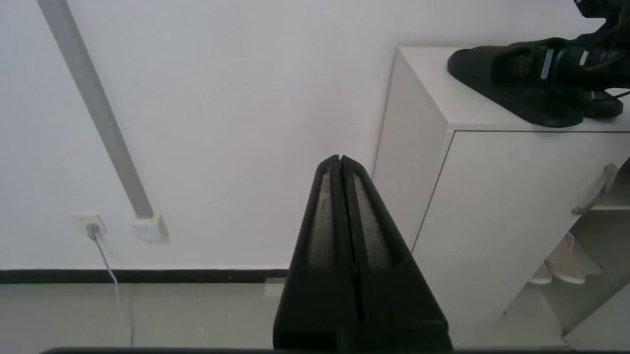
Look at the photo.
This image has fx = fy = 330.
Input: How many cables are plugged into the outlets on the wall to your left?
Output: There is one cable plugged in.
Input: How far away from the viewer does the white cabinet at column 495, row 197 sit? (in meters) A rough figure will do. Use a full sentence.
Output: The distance between the lens and the white cabinet at column 495, row 197 is 0.37 m.
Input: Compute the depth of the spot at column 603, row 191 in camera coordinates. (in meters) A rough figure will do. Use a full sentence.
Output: The estimated depth of the spot at column 603, row 191 from the camera is 0.37 m.
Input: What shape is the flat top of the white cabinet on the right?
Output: The top of the cabinet is rectangular.
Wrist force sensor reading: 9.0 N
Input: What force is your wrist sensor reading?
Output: My wrist force sensor is reading 9.0 N.
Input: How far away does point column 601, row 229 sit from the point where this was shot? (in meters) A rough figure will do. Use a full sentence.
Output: Point column 601, row 229 lies at roughly 0.61 m from the camera.
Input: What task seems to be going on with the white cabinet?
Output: The cabinet seems to be in the middle of being opened or closed, with shoes visible inside.
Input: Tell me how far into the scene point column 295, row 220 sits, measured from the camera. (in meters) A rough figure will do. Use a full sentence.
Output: The camera sees point column 295, row 220 at a depth of 0.73 m.
